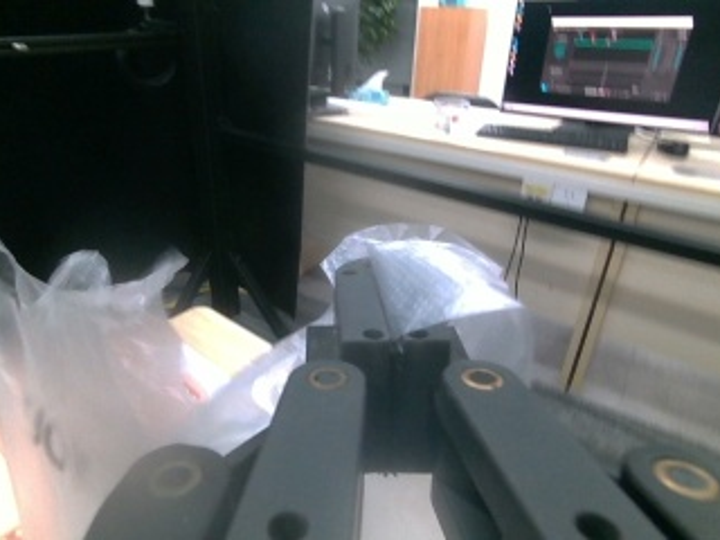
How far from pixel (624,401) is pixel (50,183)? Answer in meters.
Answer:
Pixel (50,183) and pixel (624,401) sit about 1.81 meters from each other.
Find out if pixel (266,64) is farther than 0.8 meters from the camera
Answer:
Yes
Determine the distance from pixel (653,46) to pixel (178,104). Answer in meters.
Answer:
The 3D distance between pixel (653,46) and pixel (178,104) comes to 1.45 meters.
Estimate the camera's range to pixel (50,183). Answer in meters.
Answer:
In this image, the depth of pixel (50,183) is roughly 1.28 meters.
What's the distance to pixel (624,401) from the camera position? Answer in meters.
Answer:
Judging by eye, pixel (624,401) is 1.57 meters from the camera.
